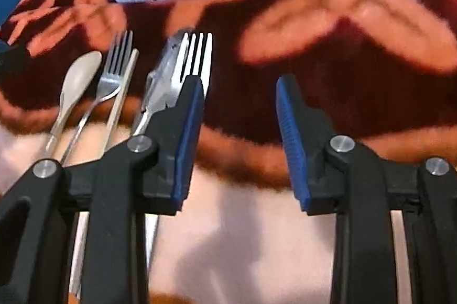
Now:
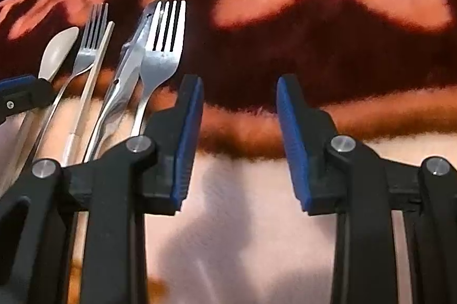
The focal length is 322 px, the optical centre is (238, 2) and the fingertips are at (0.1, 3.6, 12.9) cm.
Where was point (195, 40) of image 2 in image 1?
[221, 74]
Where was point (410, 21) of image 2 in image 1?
[424, 62]
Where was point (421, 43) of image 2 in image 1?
[434, 84]
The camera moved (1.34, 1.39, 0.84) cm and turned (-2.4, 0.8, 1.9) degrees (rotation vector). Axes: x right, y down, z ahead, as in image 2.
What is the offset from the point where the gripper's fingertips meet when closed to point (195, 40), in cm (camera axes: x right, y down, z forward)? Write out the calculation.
Same point in image 1: (221, 74)
Lens distortion: small
With the camera's turn undone = (221, 74) rotated by (2.4, -0.8, -1.9) degrees = (219, 61)
Shift in x = 219 - 195 = 24 px
Pixels from centre = 219 - 238 = -19 px
Depth = (focal length × move right - pixels from centre × move ahead) / shift = (322 × 1.34 - (-19) × 0.84) / 24 = (431.48 - (-15.96)) / 24 = 447.44 / 24 = 18.6 cm
Right of the camera = (x - centre x) × depth / focal length = (195 - 238) × 18.6 / 322 = -2.5 cm
Down from the camera = (y - centre y) × depth / focal length = (40 - 2) × 18.6 / 322 = 2.2 cm
Offset = (right, down, depth) - fingertips = (-2.5, 2.2, 18.6) - (0.1, 3.6, 12.9) = (-2.6, -1.4, 5.7) cm
Between the fingers? no
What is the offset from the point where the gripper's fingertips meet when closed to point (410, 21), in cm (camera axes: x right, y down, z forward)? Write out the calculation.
Same point in image 1: (424, 62)
Lens distortion: too large to triangulate
Depth by eye ≈ 14.8 cm
Right of the camera ≈ 8.8 cm
Down from the camera ≈ 0.9 cm
Offset = (right, down, depth) - fingertips = (8.8, 0.9, 14.8) - (0.1, 3.6, 12.9) = (8.7, -2.7, 1.9) cm
Between the fingers? no
